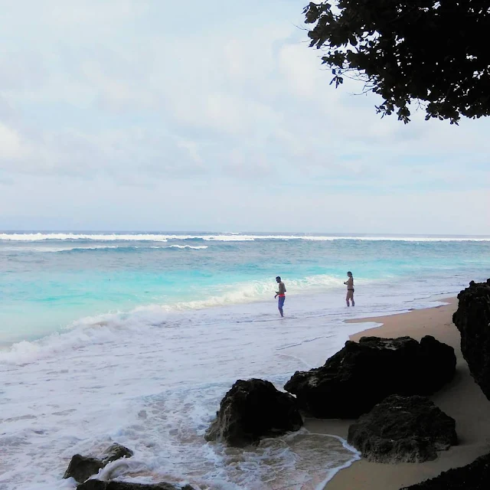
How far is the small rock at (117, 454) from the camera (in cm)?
515.2
